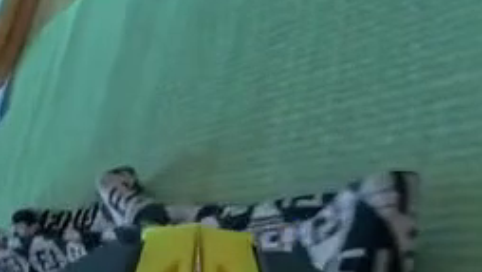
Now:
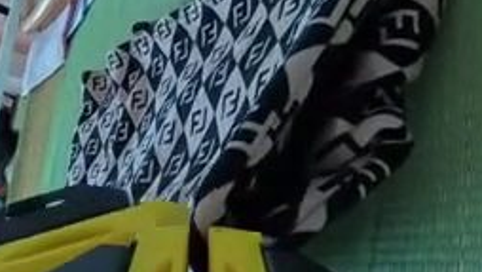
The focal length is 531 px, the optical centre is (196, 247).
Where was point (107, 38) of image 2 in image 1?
[3, 184]
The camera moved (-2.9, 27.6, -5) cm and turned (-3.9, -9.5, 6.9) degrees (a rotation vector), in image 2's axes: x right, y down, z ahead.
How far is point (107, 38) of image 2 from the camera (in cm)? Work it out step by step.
In image 1: (3, 184)
Lens distortion: too large to triangulate
Estimated depth: about 103.5 cm
